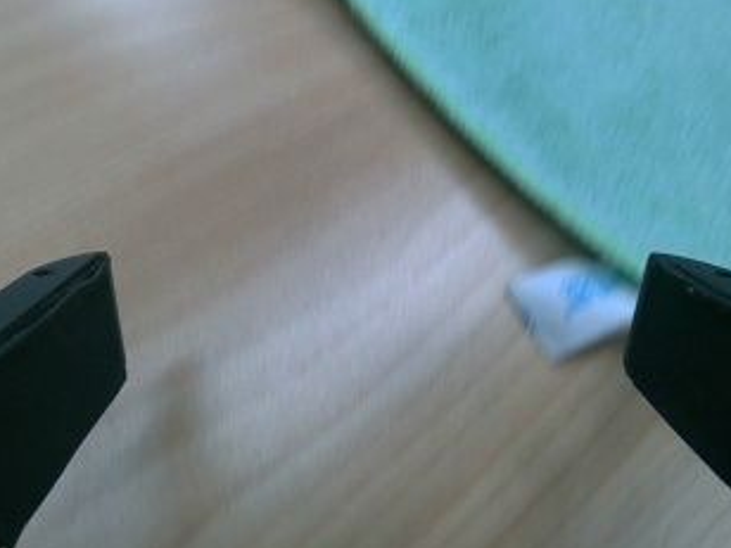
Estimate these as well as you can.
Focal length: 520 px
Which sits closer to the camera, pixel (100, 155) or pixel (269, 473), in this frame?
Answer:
pixel (269, 473)
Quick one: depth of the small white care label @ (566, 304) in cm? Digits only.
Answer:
12.5
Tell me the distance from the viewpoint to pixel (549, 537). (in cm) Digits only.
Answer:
10.3
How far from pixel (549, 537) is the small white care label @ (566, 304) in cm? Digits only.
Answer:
5.1
